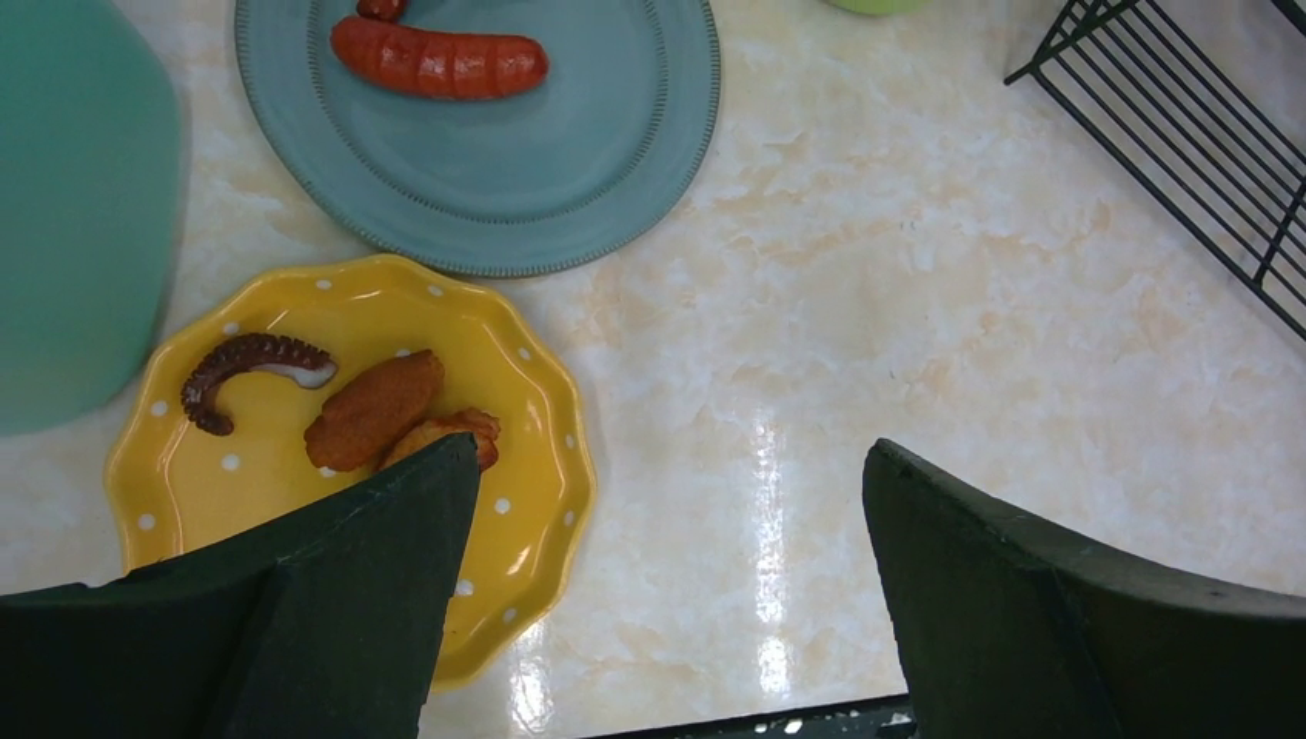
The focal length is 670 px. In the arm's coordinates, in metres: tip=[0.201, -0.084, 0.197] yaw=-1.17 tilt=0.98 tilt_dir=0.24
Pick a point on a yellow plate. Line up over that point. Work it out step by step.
Yellow plate: at (524, 401)
Going straight down, the gripper lands at: (578, 442)
Error right in the picture ≈ -0.025 m
Error up in the picture ≈ 0.019 m
Picture right, in the arm's axes = (cos(yaw), sin(yaw)) = (cos(-1.17), sin(-1.17)) = (0.390, -0.921)
Picture up, in the arm's axes = (-sin(yaw), cos(yaw)) = (0.921, 0.390)
Move = error right · picture right + error up · picture up = -0.025 · (0.390, -0.921) + 0.019 · (0.921, 0.390) = (0.008, 0.030) m
Goal = tip + move = (0.201, -0.084) + (0.008, 0.030) = (0.209, -0.054) m
Length of the move = √(0.008² + 0.030²) = 0.031 m
Lined up to begin with (within 0.02 m)? 0.031 ≥ 0.02, so no
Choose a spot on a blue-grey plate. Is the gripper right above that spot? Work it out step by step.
Blue-grey plate: at (510, 170)
Going straight down, the gripper lands at: (578, 442)
Error right in the picture ≈ -0.035 m
Error up in the picture ≈ 0.131 m
Picture right, in the arm's axes = (cos(yaw), sin(yaw)) = (cos(-1.17), sin(-1.17)) = (0.390, -0.921)
Picture up, in the arm's axes = (-sin(yaw), cos(yaw)) = (0.921, 0.390)
Move = error right · picture right + error up · picture up = -0.035 · (0.390, -0.921) + 0.131 · (0.921, 0.390) = (0.107, 0.083) m
Goal = tip + move = (0.201, -0.084) + (0.107, 0.083) = (0.308, -0.001) m
Length of the move = √(0.107² + 0.083²) = 0.135 m
Lined up (within 0.02 m)? 0.135 ≥ 0.02, so no
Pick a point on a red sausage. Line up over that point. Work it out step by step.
Red sausage: at (439, 56)
Going straight down, the gripper lands at: (578, 442)
Error right in the picture ≈ -0.067 m
Error up in the picture ≈ 0.171 m
Picture right, in the arm's axes = (cos(yaw), sin(yaw)) = (cos(-1.17), sin(-1.17)) = (0.390, -0.921)
Picture up, in the arm's axes = (-sin(yaw), cos(yaw)) = (0.921, 0.390)
Move = error right · picture right + error up · picture up = -0.067 · (0.390, -0.921) + 0.171 · (0.921, 0.390) = (0.131, 0.128) m
Goal = tip + move = (0.201, -0.084) + (0.131, 0.128) = (0.332, 0.044) m
Length of the move = √(0.131² + 0.128²) = 0.183 m
Lined up to begin with (within 0.02 m)? 0.183 ≥ 0.02, so no
